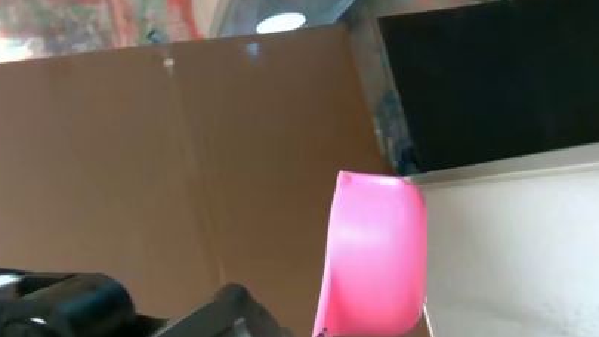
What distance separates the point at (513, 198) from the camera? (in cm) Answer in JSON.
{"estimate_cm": 72.2}
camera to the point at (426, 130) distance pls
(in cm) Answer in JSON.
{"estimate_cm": 108.4}
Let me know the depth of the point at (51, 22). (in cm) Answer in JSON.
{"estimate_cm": 223.6}
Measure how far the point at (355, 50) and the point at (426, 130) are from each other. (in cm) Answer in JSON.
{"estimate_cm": 24.0}
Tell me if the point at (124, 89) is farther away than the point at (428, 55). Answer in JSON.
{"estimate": false}
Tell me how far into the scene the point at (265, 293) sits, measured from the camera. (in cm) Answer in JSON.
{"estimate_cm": 93.6}
